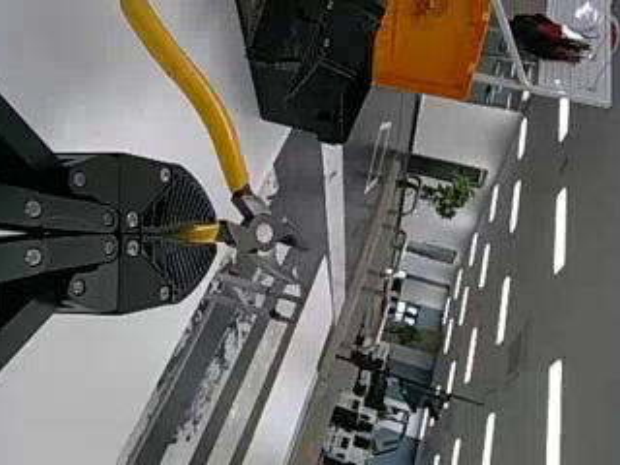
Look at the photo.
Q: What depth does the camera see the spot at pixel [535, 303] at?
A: The camera is 5.47 m from the spot at pixel [535, 303].
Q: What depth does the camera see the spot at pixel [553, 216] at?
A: The camera is 5.74 m from the spot at pixel [553, 216].
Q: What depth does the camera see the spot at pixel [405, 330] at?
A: The camera is 12.43 m from the spot at pixel [405, 330].
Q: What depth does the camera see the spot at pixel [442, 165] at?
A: The camera is 10.21 m from the spot at pixel [442, 165].
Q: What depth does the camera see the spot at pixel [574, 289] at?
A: The camera is 4.31 m from the spot at pixel [574, 289].
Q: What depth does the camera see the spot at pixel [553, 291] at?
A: The camera is 4.97 m from the spot at pixel [553, 291].
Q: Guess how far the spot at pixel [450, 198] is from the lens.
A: Approximately 8.84 m.
